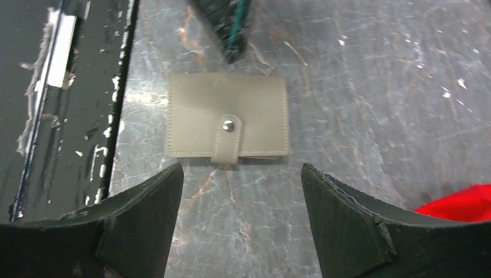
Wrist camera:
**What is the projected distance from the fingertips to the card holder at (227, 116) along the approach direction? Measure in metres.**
Roughly 0.084m.

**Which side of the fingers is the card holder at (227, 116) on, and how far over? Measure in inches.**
Just about 0.5in to the left.

